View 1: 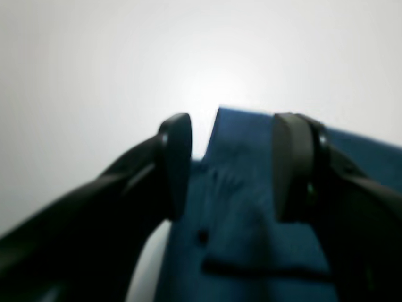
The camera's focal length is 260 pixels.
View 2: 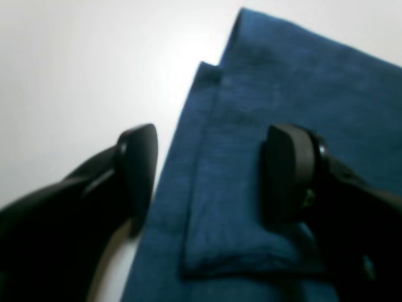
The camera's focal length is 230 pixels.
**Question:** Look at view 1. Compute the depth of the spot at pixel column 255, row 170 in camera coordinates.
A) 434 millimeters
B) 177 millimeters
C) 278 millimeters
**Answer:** B)

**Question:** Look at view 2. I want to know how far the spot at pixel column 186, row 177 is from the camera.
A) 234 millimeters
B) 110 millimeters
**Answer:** B)

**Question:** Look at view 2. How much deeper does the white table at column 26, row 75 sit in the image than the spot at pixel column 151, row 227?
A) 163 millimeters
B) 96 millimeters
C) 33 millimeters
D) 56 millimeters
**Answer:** C)

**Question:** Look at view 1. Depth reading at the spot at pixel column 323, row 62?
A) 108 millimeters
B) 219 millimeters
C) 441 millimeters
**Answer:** B)

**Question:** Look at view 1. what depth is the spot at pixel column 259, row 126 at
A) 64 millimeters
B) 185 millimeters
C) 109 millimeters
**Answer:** B)

